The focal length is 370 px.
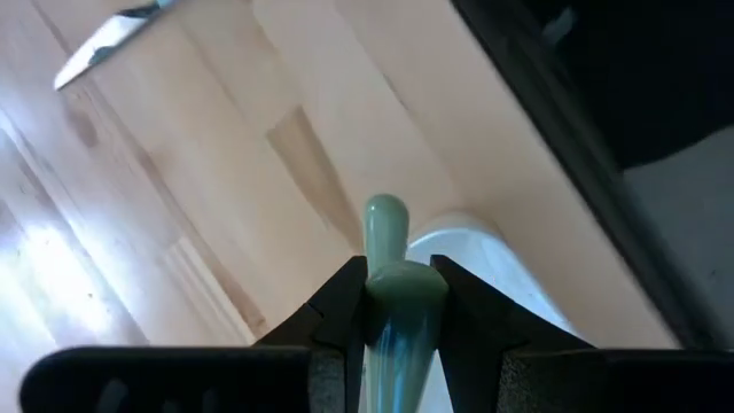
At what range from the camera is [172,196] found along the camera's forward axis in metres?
0.254

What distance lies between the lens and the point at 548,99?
0.614ft

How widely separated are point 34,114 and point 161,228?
0.130 m

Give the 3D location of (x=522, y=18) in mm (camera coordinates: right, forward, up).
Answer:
(76, 183, 95)

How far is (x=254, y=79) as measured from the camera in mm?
224

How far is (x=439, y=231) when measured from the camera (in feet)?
0.686

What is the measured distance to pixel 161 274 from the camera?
0.880 ft

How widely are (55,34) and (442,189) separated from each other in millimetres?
282

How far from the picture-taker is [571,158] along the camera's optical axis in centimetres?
19.0

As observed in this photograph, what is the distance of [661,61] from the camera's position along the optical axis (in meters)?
0.172

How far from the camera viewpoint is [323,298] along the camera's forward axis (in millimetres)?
76

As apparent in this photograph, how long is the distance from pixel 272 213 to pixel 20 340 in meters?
0.275

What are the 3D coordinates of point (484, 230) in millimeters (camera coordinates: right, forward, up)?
(64, 205, -11)

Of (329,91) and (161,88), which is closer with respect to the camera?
(329,91)

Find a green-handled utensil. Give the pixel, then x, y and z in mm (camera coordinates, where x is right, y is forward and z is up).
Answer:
(393, 286), at (6, 84, -17)

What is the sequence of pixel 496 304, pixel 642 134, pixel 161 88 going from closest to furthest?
pixel 496 304, pixel 642 134, pixel 161 88

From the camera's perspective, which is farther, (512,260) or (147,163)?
(147,163)

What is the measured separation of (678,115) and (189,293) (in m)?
0.309
